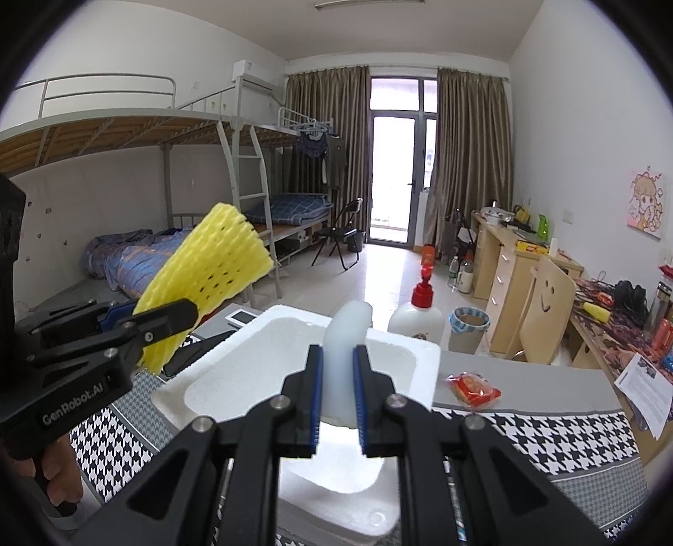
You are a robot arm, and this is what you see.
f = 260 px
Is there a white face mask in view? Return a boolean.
false

Which one is closer up, the surface at x=415, y=108 or the foam tray seen at x=256, y=357?
the foam tray seen at x=256, y=357

the depth at the surface at x=184, y=256?
5.1 inches

Find a bottle and give the pixel.
x=416, y=321

